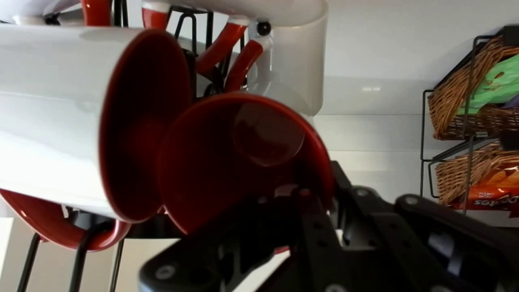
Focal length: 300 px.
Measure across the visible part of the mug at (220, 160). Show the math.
Actual span ≈ 8.6 cm
Edges: (157, 172), (322, 141)
Apparent span = √((322 − 157)² + (172 − 141)²) = 168 px
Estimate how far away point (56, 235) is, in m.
0.174
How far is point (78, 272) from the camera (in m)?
0.164
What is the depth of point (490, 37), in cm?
47.0
